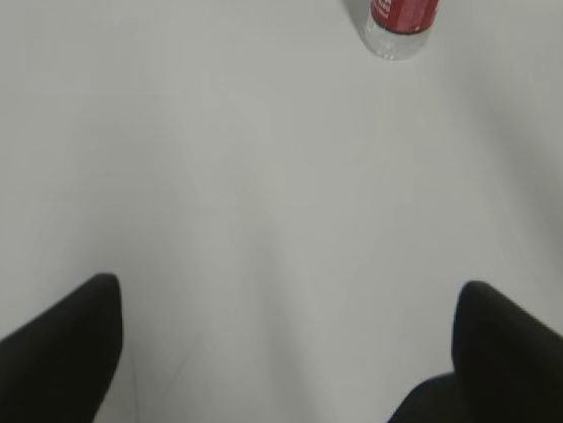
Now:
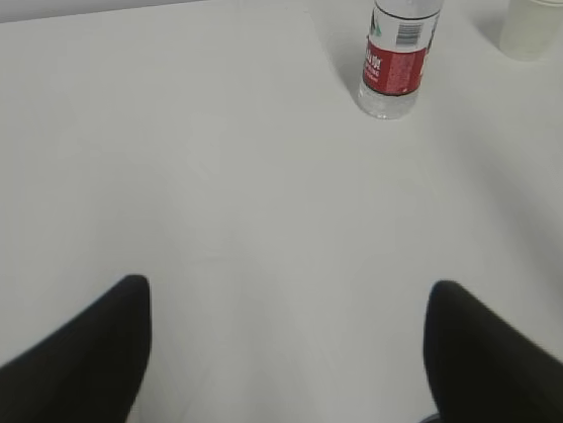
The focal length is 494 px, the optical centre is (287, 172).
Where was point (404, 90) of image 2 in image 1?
[417, 28]
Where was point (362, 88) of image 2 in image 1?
[370, 23]
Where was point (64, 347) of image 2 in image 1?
on the gripper
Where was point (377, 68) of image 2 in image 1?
[388, 2]
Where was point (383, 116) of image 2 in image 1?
[391, 56]
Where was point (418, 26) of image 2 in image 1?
out of view
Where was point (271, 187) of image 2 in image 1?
[267, 134]
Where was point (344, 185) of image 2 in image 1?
[345, 134]
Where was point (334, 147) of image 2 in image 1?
[336, 90]
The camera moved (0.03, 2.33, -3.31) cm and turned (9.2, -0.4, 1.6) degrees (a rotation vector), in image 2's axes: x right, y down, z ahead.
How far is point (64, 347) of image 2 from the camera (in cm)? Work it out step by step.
Match in image 1: it moves with the camera, so can't triangulate
Depth by eye ~ 8.5 cm
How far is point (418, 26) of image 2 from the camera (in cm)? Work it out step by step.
Match in image 1: out of view, so can't triangulate
Depth by eye ~ 44.8 cm
